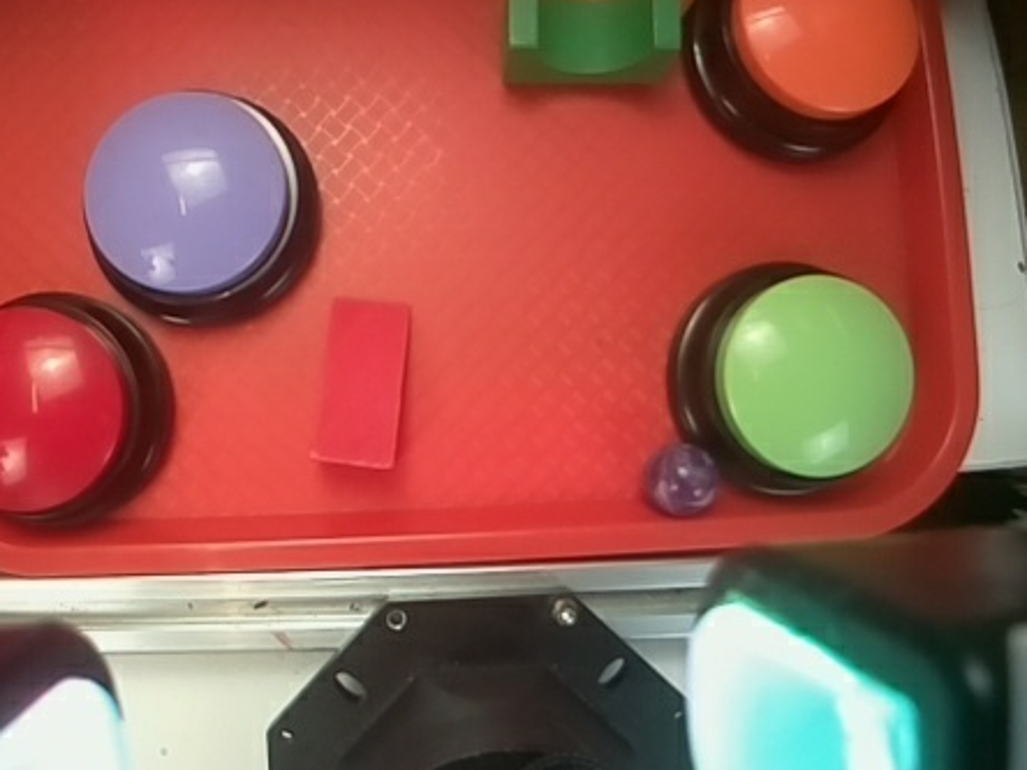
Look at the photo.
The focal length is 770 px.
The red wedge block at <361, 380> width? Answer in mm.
About 29 mm
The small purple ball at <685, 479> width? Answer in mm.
About 25 mm
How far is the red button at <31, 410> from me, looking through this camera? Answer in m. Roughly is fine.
About 0.25 m
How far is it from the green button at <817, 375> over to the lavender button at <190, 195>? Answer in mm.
About 221 mm
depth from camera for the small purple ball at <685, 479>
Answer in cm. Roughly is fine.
About 27 cm
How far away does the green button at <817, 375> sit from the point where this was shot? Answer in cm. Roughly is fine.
About 26 cm
